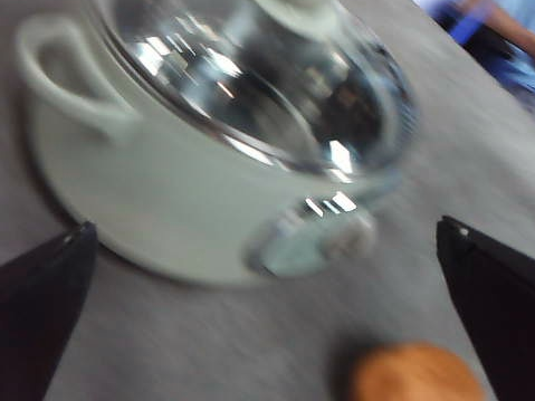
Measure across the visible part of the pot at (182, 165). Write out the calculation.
Real size ≈ 27.2 cm
Opposite edges: (28, 132), (401, 71)
Size in the image = sqrt((401 - 28)^2 + (132 - 71)^2) = 378 px
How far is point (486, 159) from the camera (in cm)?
69.0
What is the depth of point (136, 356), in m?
0.290
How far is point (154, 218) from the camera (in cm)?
27.6
